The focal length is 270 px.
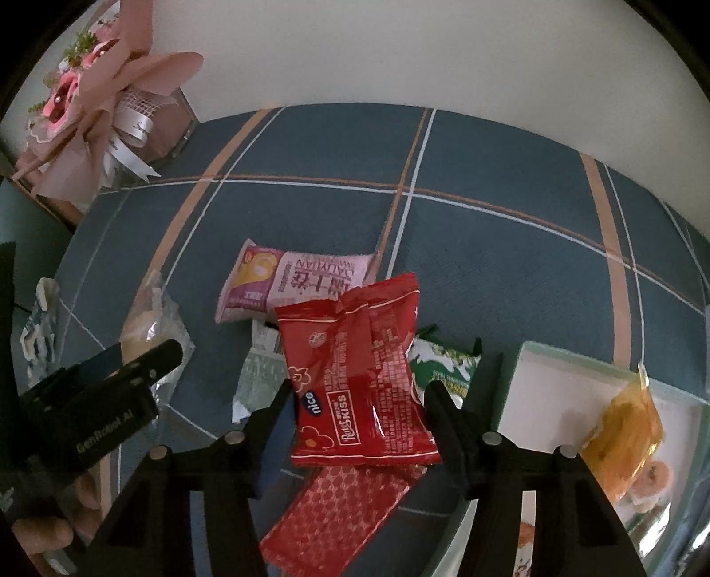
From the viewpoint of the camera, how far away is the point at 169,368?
139 mm

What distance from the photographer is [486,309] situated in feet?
0.563

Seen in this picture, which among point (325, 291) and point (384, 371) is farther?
point (325, 291)

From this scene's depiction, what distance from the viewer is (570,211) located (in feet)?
0.616

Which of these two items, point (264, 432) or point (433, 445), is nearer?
point (264, 432)

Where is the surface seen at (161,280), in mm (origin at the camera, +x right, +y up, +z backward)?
(-198, 30, -219)

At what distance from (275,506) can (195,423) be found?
0.088 meters

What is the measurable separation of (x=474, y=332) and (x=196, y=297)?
22.3 centimetres

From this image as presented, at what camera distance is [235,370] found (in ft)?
0.593

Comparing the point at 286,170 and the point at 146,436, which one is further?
the point at 286,170

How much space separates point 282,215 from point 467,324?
0.573 feet

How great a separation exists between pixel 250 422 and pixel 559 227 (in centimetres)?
26.4

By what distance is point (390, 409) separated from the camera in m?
0.101

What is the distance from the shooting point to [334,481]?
140 millimetres

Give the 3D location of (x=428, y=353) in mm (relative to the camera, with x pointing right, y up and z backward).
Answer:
(38, -24, -144)

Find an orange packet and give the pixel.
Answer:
[625, 425]

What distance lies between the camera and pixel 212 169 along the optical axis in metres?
0.267

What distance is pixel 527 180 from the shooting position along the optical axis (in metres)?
0.204
